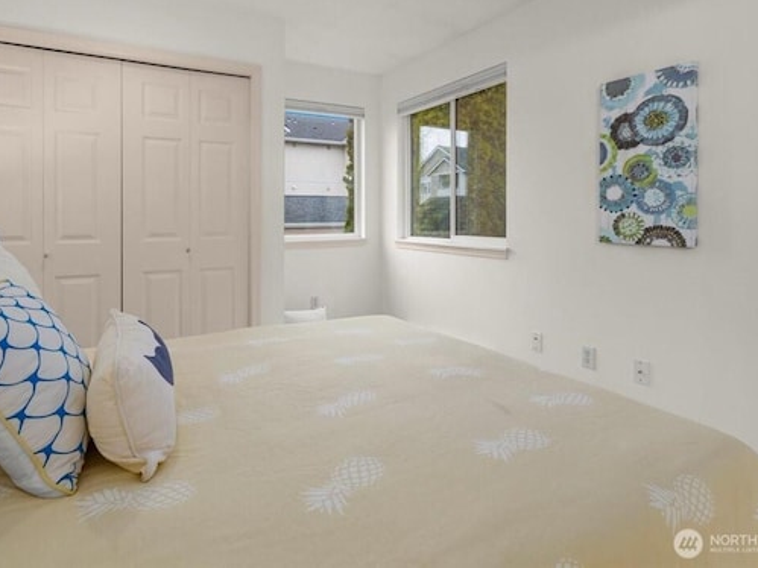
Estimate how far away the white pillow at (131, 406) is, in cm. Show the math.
Edges: (132, 314), (132, 472)
Real size ≈ 29.5 cm
Size in the image = 472 - 314 = 158 px
Focal length ≈ 470 px
Distance = focal length · real size / size in the image = 470 · 29.5 / 158 = 87.8 cm
